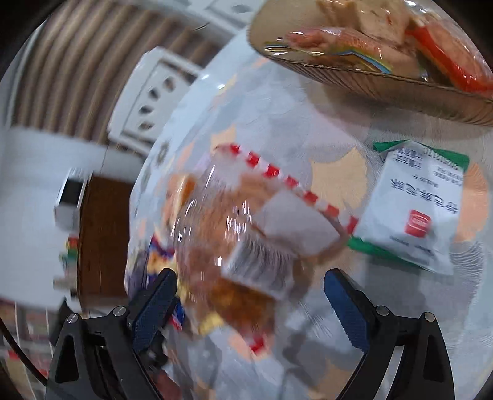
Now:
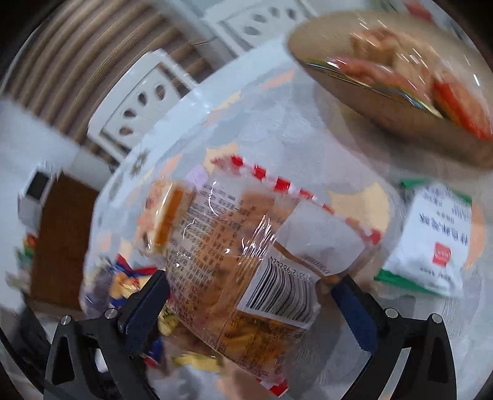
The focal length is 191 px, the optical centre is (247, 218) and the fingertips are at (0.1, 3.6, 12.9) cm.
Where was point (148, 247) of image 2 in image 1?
[171, 233]
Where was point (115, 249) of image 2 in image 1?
[150, 233]
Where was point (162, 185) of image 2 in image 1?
[174, 175]
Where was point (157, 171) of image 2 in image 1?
[177, 159]
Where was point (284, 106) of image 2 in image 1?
[271, 83]
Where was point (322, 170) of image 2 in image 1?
[305, 142]
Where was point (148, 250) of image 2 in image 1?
[170, 237]
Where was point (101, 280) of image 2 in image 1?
[139, 264]
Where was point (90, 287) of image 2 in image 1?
[131, 270]
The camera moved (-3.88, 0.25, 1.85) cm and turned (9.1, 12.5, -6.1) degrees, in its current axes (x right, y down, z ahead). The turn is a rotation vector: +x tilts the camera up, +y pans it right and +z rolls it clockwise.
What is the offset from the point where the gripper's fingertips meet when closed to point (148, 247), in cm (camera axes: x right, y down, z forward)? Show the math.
Match in image 1: (171, 233)
Lens distortion: too large to triangulate
Depth ≈ 16.0 cm
Right of the camera ≈ -9.2 cm
Down from the camera ≈ 2.7 cm
Offset = (right, down, depth) − fingertips = (-9.2, 2.7, 16.0) − (0.1, 3.6, 12.9) = (-9.3, -0.9, 3.1) cm
Would the fingertips close on that exact spot? no
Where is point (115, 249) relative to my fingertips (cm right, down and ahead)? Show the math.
Match in image 1: (150, 233)
Lens distortion: too large to triangulate
Depth ≈ 25.8 cm
Right of the camera ≈ -21.9 cm
Down from the camera ≈ 5.2 cm
Offset = (right, down, depth) − fingertips = (-21.9, 5.2, 25.8) − (0.1, 3.6, 12.9) = (-22.0, 1.6, 12.9) cm
Would the fingertips close on that exact spot? no
